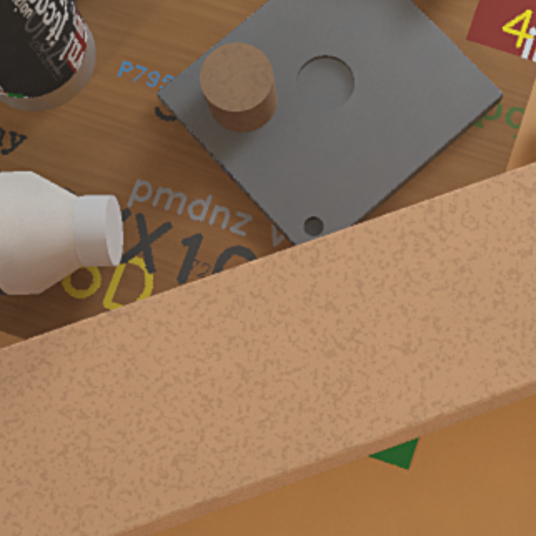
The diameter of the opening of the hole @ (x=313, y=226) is 1 cm.
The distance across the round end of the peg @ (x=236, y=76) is 3 cm.
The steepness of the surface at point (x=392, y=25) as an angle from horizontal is 0 degrees.
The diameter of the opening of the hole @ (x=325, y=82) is 3 cm.
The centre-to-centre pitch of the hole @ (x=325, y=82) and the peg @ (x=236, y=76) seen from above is 4 cm.
